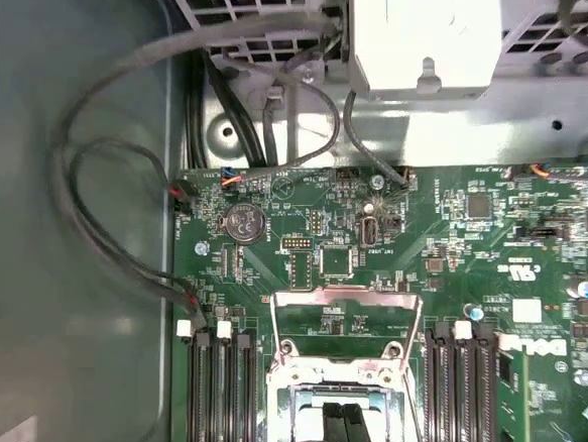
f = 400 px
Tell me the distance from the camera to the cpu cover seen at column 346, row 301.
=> 8.3 inches
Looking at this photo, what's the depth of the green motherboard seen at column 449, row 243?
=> 8.2 inches
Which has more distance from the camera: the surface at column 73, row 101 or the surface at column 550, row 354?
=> the surface at column 550, row 354
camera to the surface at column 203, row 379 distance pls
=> 8.2 inches
